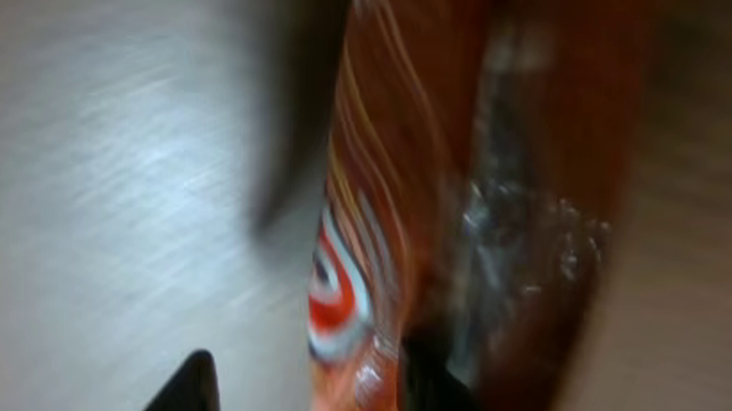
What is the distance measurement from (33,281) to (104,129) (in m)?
0.038

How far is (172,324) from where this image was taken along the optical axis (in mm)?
115

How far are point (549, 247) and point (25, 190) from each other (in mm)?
90

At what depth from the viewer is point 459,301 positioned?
9.5 centimetres

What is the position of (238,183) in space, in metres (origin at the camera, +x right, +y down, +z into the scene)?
(-0.023, -0.004, 0.102)

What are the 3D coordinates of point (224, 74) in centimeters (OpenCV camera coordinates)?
(-2.3, -2.2, 9.2)

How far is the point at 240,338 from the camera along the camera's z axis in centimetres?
11.8

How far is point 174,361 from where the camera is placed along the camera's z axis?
120mm

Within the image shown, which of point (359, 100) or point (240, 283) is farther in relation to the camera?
point (240, 283)

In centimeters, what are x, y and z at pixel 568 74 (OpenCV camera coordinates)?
(2.7, -1.8, 8.1)

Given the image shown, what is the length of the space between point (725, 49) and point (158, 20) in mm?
90

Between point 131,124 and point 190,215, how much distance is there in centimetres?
2.0

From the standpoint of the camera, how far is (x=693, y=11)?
94 mm

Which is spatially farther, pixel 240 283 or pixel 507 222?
pixel 240 283

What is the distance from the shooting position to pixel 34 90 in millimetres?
90

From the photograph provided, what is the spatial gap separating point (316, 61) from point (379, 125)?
0.017m

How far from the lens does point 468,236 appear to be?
0.090m

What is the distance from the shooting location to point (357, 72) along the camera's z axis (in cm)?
8.4

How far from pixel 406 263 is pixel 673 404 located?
0.265ft

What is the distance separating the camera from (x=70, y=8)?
3.35 inches

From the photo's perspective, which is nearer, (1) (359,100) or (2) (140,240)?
(1) (359,100)
